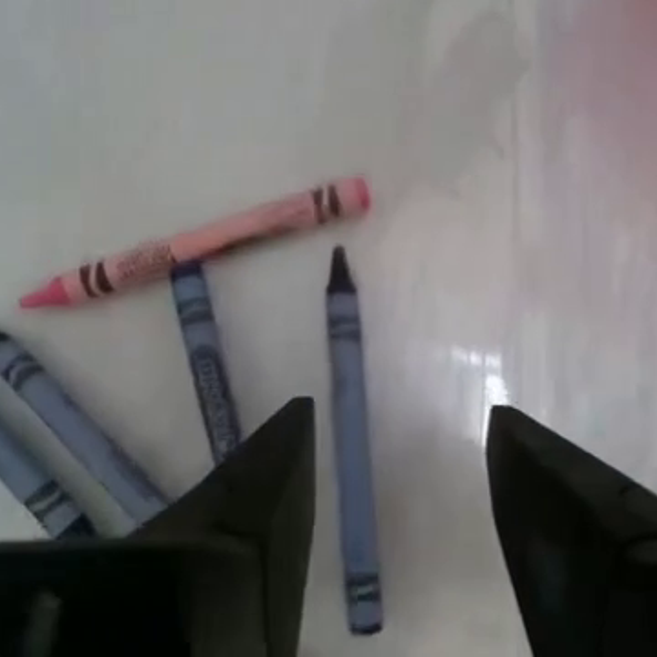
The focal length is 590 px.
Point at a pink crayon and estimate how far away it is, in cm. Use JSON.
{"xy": [333, 201], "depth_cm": 15.1}
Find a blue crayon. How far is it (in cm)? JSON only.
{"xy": [349, 391], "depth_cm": 14.4}
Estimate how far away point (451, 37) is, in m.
0.17
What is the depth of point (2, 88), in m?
0.17
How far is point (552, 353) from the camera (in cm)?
15.0
